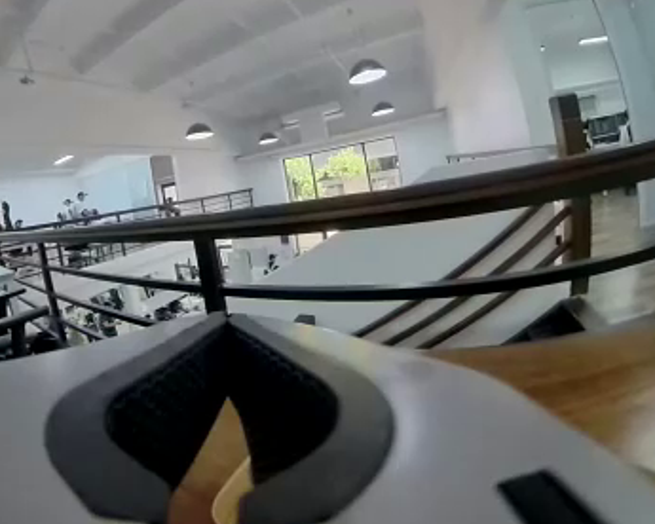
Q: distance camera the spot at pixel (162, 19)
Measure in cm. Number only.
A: 261.0
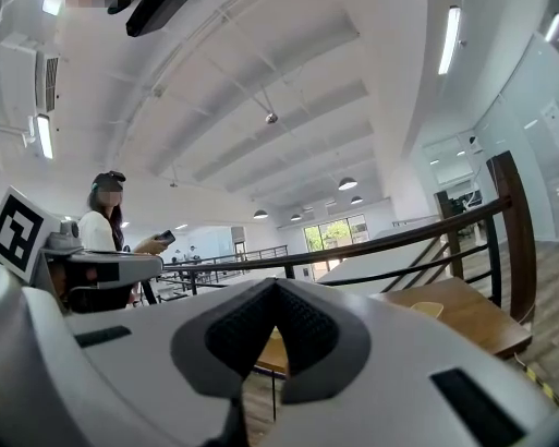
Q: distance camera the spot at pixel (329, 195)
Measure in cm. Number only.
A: 657.5
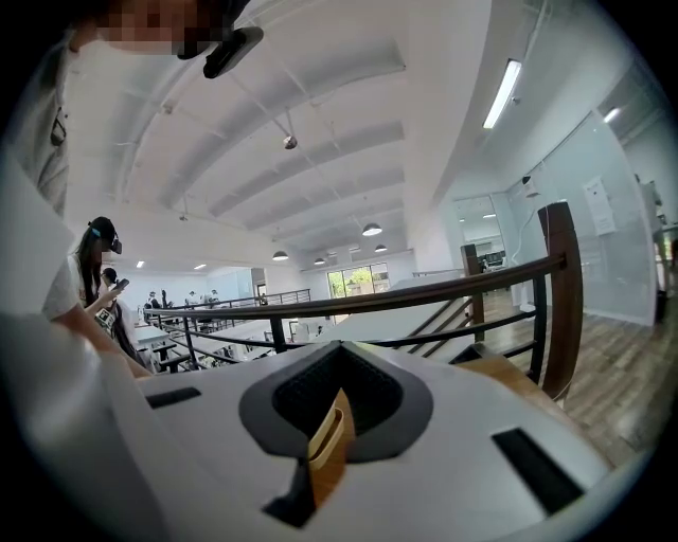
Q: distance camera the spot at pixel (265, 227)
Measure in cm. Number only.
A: 524.5
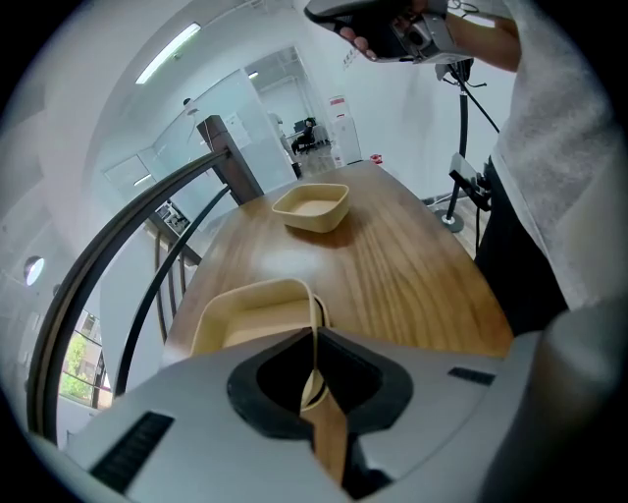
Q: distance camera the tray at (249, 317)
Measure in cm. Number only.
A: 18.4
